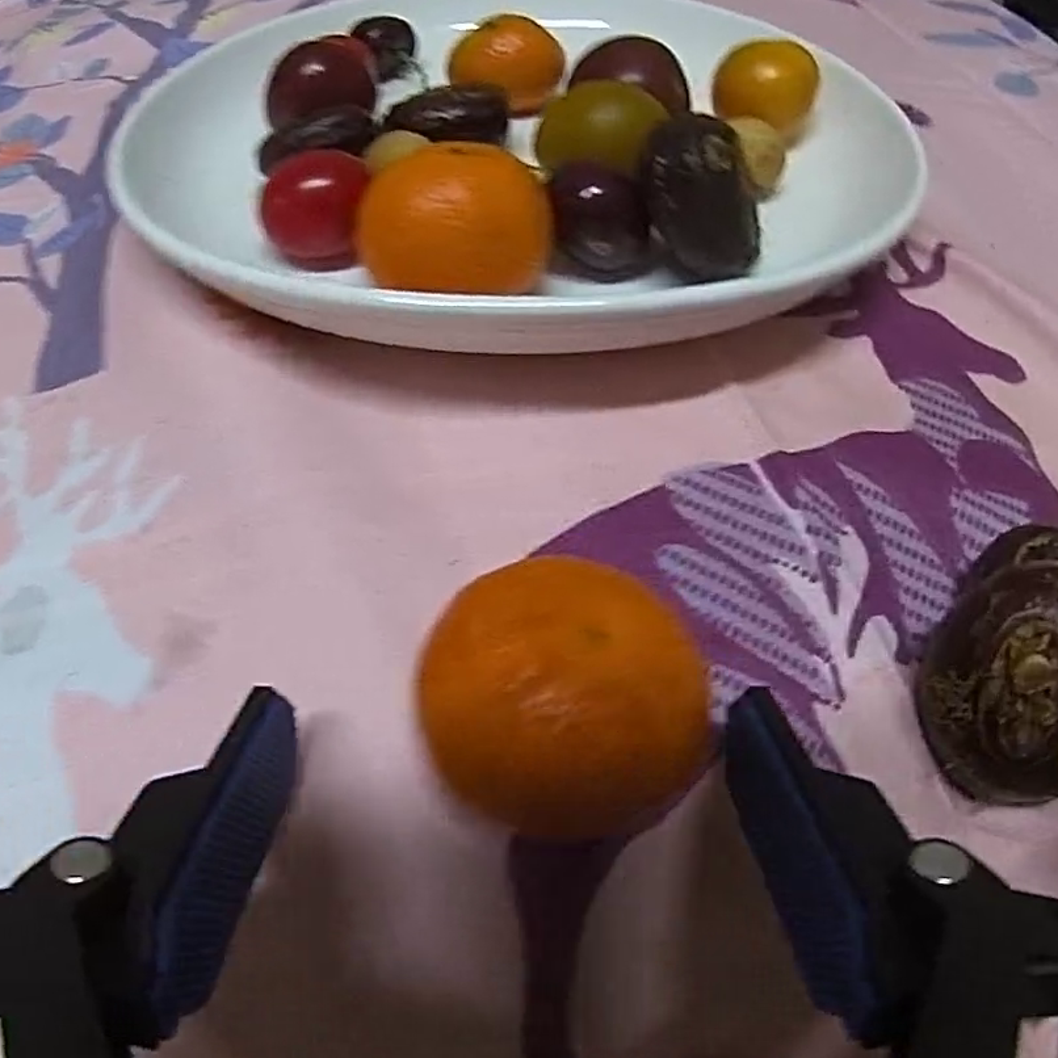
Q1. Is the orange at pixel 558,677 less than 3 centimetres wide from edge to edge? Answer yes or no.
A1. No.

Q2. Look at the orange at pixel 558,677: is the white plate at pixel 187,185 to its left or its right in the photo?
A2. Left.

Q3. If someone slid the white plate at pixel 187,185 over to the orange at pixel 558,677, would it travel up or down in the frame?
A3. Down.

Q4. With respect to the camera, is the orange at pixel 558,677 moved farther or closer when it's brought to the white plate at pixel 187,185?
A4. Farther.

